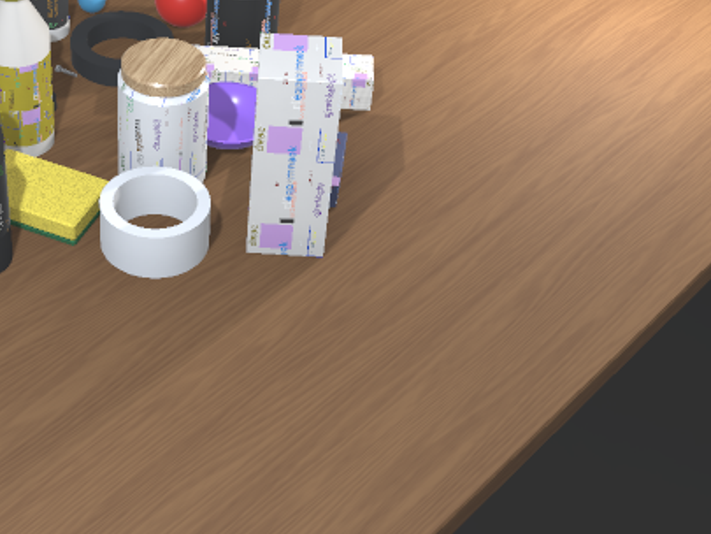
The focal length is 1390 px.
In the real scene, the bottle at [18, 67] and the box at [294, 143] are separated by 0.9 feet, point to point.
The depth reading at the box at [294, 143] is 3.9 feet.
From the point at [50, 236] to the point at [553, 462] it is 3.4 feet.
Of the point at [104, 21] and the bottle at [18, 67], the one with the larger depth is the point at [104, 21].
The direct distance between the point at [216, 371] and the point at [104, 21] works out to 1.7 feet.
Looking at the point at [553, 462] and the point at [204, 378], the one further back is the point at [553, 462].
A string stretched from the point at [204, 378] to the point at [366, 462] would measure 0.5 feet.
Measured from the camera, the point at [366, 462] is 3.6 feet away.
